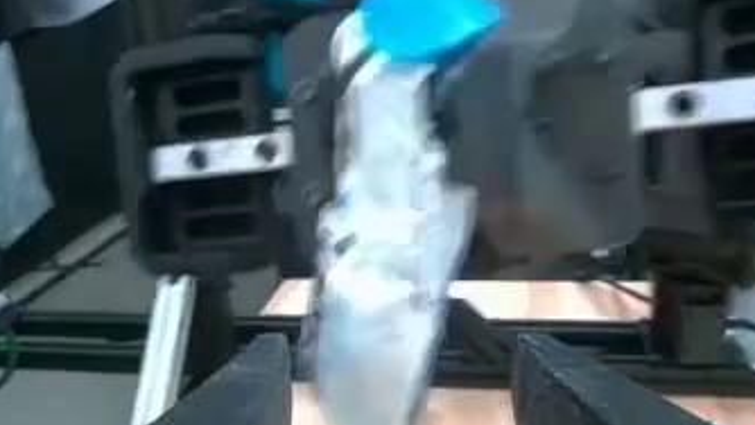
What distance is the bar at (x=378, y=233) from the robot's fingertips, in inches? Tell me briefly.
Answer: My estimate: 0.8 inches.
